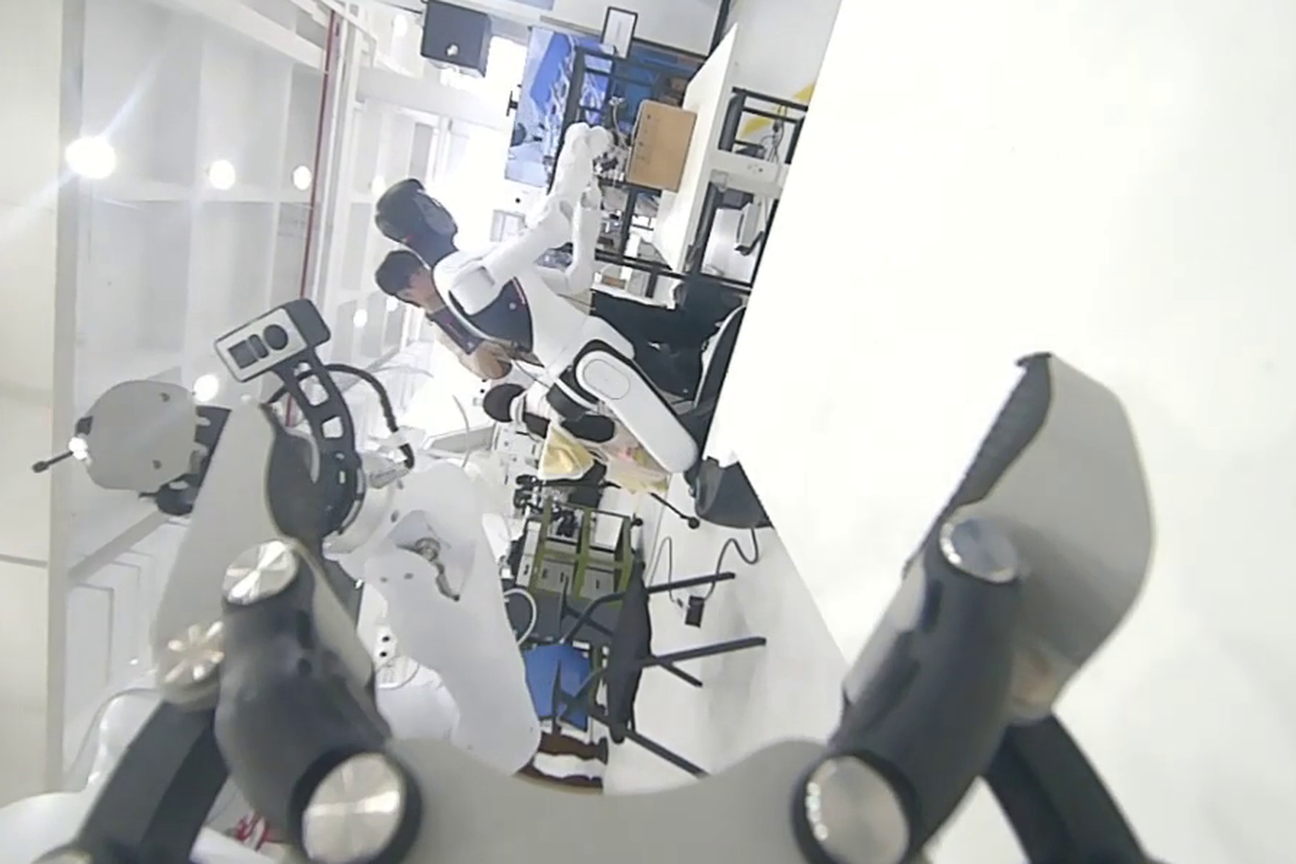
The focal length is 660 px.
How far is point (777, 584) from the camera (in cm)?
218.3
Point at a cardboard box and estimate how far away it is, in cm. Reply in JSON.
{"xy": [660, 142], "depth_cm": 182.9}
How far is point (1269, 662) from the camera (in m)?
0.16
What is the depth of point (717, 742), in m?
2.41
